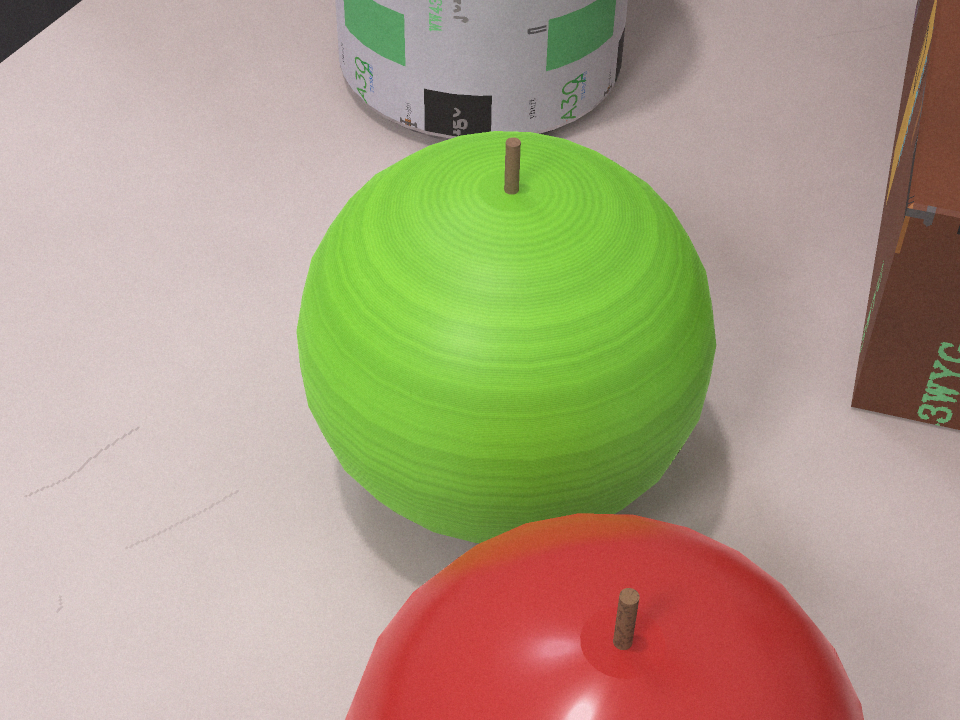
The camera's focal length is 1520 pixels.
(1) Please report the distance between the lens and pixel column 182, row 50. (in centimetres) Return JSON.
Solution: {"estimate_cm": 40.5}
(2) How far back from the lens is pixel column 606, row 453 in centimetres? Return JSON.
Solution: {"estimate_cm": 25.5}
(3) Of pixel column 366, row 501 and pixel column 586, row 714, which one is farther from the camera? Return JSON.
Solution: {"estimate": "pixel column 366, row 501"}
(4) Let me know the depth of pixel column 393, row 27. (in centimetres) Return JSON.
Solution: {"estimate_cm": 35.8}
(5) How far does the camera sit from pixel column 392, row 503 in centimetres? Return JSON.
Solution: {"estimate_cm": 27.1}
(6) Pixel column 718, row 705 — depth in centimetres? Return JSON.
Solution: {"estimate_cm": 19.2}
